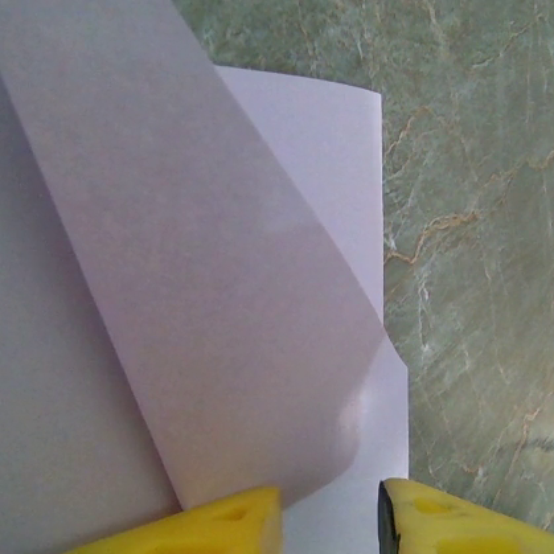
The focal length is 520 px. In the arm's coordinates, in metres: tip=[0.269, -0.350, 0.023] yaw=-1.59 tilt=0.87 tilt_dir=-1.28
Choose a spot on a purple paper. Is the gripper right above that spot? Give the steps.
Purple paper: at (210, 262)
Where the gripper would land: (296, 492)
Gap right in the image: about -0.016 m
Gap up in the image: about 0.045 m
Image right, in the arm's axes = (cos(yaw), sin(yaw)) = (cos(-1.59), sin(-1.59)) = (-0.019, -1.000)
Image up, in the arm's axes = (-sin(yaw), cos(yaw)) = (1.000, -0.019)
Move = gap right * image right + gap up * image up = -0.016 * (-0.019, -1.000) + 0.045 * (1.000, -0.019) = (0.045, 0.015) m
New position = tip + move = (0.269, -0.350) + (0.045, 0.015) = (0.314, -0.335) m
Distance to move = sqrt(0.045^2 + 0.015^2) = 0.047 m
Lined up (within 0.02 m)? 0.047 >= 0.02, so no
